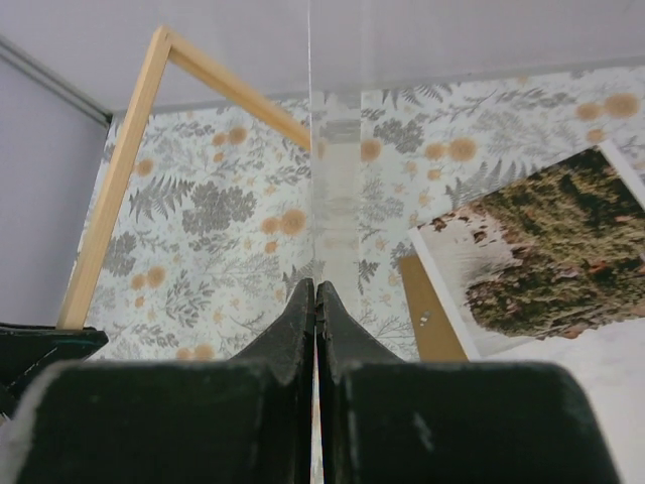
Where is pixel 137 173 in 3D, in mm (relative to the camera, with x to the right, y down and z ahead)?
(-377, -143, 808)

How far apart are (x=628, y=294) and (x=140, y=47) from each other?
2.693 feet

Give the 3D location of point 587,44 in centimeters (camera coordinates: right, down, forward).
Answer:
(37.1, -27.7, 54.5)

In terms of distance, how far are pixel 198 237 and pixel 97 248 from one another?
36.0 cm

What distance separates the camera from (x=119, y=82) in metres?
0.78

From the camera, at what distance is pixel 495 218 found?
553 mm

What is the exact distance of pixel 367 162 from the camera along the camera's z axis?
2.120ft

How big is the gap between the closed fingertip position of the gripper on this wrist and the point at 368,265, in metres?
0.46

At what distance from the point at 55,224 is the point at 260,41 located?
57.8cm

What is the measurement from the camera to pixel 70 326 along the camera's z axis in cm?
34.6

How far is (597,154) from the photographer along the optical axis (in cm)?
53.3

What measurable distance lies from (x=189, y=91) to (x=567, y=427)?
852mm

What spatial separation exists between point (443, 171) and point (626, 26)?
28.7 cm

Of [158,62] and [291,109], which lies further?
[291,109]

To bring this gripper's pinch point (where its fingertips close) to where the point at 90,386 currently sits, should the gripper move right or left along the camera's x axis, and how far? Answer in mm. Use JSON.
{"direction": "left", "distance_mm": 17}

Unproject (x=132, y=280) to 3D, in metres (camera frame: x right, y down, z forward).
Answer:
(-0.354, 0.070, 0.738)

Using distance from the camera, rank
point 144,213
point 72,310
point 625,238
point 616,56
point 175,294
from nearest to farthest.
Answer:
point 72,310, point 625,238, point 616,56, point 175,294, point 144,213

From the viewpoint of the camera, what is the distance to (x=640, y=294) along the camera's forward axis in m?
0.48

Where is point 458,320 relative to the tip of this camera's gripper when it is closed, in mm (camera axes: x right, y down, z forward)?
(188, 86, 385)

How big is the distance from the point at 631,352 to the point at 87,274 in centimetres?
60.0

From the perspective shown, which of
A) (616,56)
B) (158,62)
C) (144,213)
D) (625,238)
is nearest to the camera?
(158,62)

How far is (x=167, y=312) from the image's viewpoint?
695 millimetres

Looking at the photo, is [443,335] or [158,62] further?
[443,335]

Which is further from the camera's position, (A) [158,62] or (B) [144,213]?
(B) [144,213]

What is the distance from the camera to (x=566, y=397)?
32 millimetres

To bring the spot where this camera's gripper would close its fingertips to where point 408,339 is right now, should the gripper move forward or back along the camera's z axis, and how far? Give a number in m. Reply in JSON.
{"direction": "forward", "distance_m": 0.403}

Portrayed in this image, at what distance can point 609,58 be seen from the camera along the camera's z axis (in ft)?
1.84
